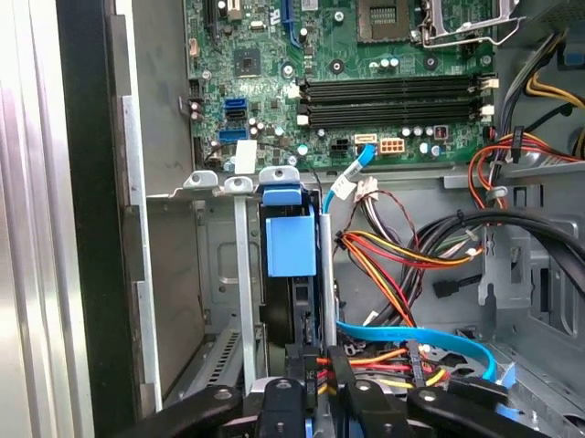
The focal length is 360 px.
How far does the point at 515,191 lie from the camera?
0.884ft

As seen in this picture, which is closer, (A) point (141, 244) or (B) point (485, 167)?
(A) point (141, 244)

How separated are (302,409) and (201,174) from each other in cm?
10.2

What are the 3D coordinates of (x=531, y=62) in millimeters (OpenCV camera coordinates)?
(183, -124, 274)

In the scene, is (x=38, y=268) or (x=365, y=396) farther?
(x=38, y=268)

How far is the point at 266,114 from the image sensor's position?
293 millimetres

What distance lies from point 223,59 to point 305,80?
0.069 meters

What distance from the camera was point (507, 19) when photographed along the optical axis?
260 mm

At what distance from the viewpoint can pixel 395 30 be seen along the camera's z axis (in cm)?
28.5

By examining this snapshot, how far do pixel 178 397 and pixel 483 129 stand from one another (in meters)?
0.293

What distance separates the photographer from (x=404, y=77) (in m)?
0.283

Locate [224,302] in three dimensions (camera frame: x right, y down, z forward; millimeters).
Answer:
(-60, 69, 318)

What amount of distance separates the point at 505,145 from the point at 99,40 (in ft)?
0.851

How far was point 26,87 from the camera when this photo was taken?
1.029ft

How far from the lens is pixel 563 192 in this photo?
0.715 ft

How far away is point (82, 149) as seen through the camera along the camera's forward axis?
0.463 ft

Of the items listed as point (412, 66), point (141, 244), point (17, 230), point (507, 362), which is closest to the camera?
point (141, 244)
